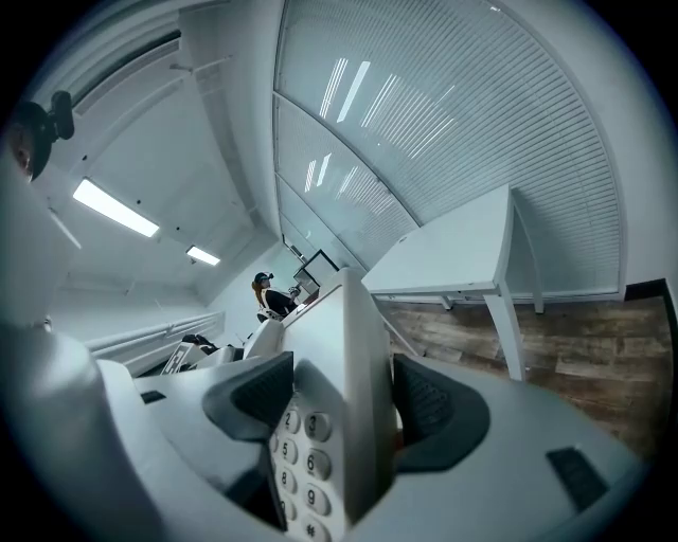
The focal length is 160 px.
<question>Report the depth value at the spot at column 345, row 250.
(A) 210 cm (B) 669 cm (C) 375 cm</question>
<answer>(A)</answer>
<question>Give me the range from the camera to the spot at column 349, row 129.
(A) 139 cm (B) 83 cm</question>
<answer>(B)</answer>
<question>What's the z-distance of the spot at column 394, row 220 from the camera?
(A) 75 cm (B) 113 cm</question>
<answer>(B)</answer>
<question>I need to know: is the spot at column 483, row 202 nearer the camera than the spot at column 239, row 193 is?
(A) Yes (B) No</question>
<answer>(A)</answer>
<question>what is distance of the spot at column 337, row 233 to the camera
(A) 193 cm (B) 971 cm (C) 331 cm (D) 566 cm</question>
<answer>(A)</answer>
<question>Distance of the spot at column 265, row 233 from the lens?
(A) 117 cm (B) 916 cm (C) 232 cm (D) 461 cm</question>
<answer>(D)</answer>
